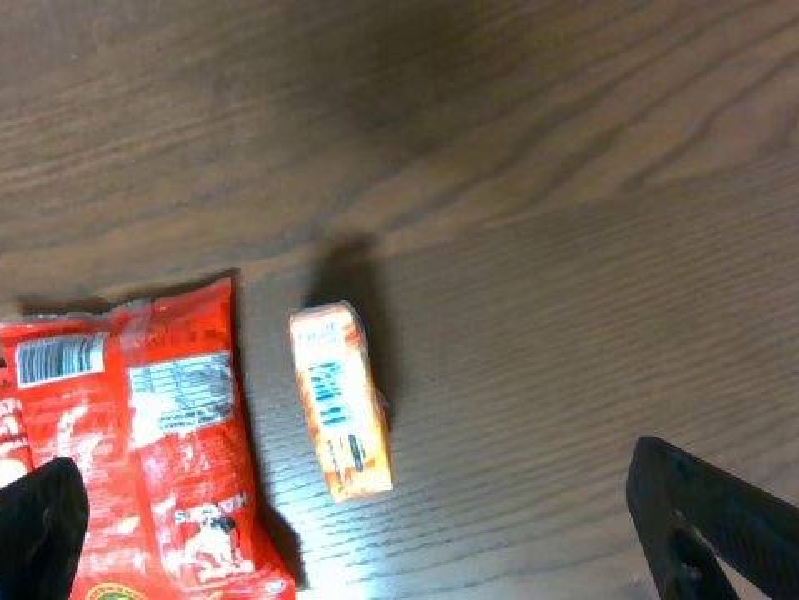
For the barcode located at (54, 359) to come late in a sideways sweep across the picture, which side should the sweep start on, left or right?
right
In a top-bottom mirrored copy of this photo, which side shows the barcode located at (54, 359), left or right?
left
